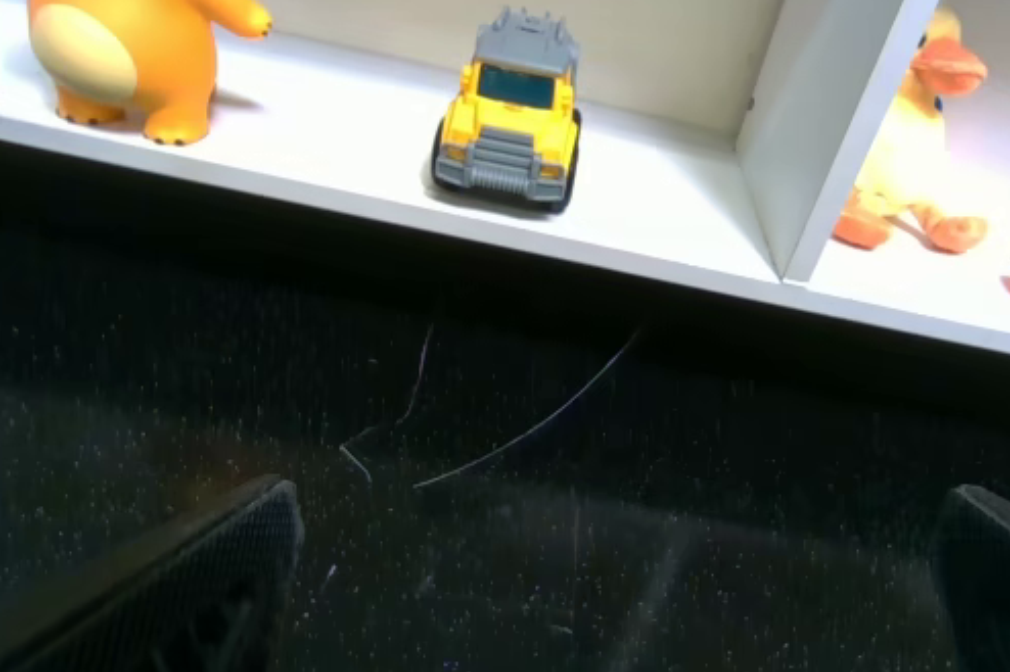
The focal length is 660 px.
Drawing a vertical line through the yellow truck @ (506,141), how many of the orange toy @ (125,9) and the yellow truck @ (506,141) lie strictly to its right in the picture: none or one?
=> none
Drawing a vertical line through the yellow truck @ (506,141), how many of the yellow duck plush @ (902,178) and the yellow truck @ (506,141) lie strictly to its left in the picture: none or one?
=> none
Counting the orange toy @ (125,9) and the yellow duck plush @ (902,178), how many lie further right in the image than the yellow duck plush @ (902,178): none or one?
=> none
